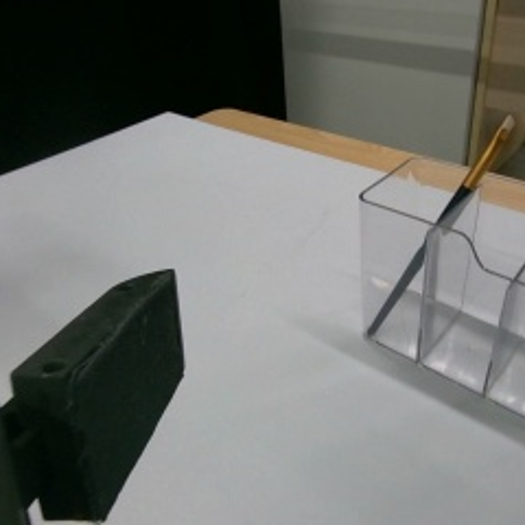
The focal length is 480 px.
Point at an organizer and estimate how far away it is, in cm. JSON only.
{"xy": [480, 320], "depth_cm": 23.2}
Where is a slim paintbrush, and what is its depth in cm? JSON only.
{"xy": [471, 180], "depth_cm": 25.4}
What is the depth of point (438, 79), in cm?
146.1
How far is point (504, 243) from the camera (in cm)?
27.0
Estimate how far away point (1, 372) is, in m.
0.290
